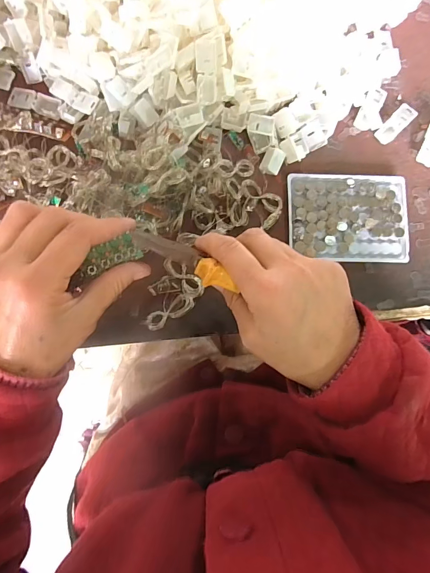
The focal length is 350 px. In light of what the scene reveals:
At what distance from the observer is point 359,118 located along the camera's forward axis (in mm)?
385

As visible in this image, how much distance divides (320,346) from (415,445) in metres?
0.08

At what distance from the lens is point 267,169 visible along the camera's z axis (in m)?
0.36

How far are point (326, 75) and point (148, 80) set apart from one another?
19.1cm

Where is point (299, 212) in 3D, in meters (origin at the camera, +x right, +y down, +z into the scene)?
(0.088, -0.078, 0.367)

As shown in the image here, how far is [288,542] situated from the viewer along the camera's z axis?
222 millimetres

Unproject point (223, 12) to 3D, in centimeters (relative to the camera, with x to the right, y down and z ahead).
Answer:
(0.8, -25.9, 31.5)

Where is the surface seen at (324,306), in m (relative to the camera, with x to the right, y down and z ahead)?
(0.071, 0.012, 0.233)

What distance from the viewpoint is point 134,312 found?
35.7 centimetres

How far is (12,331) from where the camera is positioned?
0.667ft

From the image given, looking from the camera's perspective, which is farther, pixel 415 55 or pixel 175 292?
pixel 415 55

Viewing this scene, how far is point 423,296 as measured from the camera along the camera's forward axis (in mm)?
385

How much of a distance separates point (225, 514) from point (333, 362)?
0.411 ft

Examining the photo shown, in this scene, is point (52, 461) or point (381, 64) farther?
point (52, 461)

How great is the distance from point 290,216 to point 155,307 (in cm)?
16.8

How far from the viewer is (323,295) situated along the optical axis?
0.771 feet

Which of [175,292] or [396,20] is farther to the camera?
[396,20]

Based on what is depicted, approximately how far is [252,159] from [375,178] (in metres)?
0.14

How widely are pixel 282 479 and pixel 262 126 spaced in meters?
0.32

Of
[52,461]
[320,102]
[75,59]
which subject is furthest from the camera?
[52,461]

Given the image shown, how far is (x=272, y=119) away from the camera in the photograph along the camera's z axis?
36.2 centimetres

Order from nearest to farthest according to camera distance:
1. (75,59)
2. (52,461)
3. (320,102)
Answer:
(75,59)
(320,102)
(52,461)

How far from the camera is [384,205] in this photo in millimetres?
377
